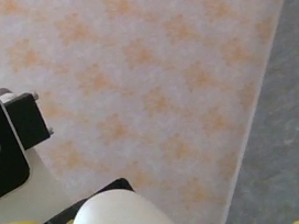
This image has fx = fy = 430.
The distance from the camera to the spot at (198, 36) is 81.8 centimeters.
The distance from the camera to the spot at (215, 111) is 83.2 centimeters.
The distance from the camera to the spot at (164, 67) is 79.8 centimeters.
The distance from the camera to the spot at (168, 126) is 80.3 centimeters.
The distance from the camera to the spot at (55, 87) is 73.8 centimeters.
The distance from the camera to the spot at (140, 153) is 78.7 centimeters.
